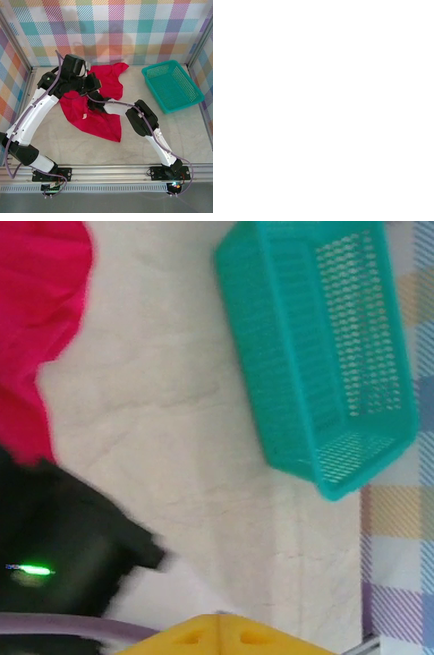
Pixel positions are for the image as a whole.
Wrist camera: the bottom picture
Prompt: Still short of the green light near <32, 569> after the jaws advance 0.05 m straight ahead?
Response: Yep

Prompt: State the lateral offset of the green light near <32, 569> with respect to the gripper tips.
Response: Left by 0.077 m

